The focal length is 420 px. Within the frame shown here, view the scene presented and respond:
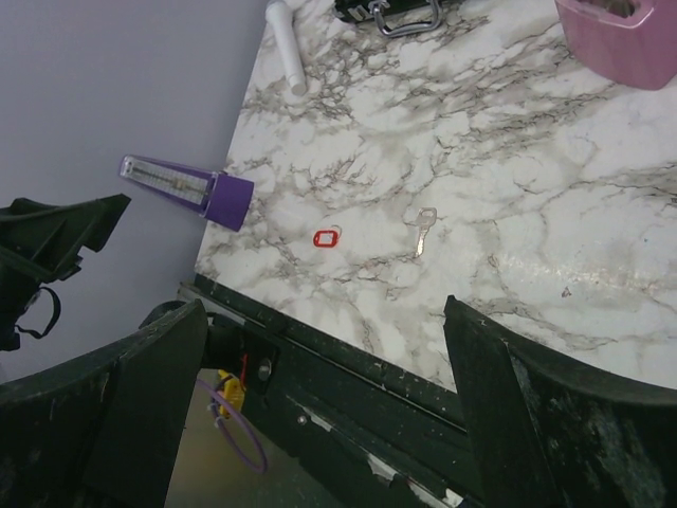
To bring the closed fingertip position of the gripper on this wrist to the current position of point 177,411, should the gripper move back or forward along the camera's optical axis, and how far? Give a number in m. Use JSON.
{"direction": "back", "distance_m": 0.029}

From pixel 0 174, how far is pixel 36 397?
0.769m

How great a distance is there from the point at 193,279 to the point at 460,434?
67.0 cm

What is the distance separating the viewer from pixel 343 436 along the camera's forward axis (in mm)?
449

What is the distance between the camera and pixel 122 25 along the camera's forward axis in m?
0.721

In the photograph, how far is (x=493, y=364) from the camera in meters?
0.101

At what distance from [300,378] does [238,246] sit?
0.954ft

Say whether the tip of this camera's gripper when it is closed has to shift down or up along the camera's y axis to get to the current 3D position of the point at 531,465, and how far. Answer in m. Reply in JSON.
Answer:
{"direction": "down", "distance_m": 0.022}

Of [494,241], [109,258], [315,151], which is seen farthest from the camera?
[109,258]

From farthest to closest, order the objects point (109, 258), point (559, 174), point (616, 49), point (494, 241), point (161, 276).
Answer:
point (161, 276) > point (109, 258) > point (494, 241) > point (559, 174) > point (616, 49)

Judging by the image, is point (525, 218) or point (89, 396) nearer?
point (89, 396)

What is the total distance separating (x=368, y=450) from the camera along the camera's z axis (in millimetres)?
423

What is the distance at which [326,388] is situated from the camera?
490 mm

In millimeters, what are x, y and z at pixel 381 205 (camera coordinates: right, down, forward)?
(47, -59, 492)

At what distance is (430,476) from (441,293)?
0.166 meters

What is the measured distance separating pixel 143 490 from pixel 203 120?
0.843m

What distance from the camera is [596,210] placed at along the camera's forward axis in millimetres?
321

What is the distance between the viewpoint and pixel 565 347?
0.315 meters

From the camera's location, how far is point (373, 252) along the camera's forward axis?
1.586 ft

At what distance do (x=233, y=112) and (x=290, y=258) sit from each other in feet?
1.447

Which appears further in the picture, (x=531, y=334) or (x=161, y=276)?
(x=161, y=276)

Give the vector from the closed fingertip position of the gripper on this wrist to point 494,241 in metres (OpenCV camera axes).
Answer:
(0.145, -0.033, 0.228)

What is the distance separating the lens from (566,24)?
13.03 inches

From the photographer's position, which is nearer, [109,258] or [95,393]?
[95,393]

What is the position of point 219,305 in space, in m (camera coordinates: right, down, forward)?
(-0.219, 0.088, 0.747)

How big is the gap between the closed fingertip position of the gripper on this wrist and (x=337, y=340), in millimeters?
360

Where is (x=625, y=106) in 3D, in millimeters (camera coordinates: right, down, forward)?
(223, -118, 322)
